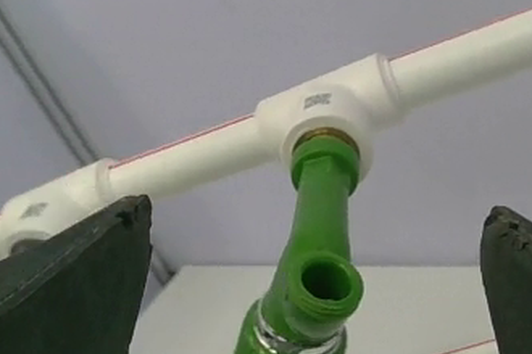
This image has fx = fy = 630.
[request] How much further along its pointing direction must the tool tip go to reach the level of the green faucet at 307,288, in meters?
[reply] 0.007
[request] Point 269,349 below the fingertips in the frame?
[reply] yes
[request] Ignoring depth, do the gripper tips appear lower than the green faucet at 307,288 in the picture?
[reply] no
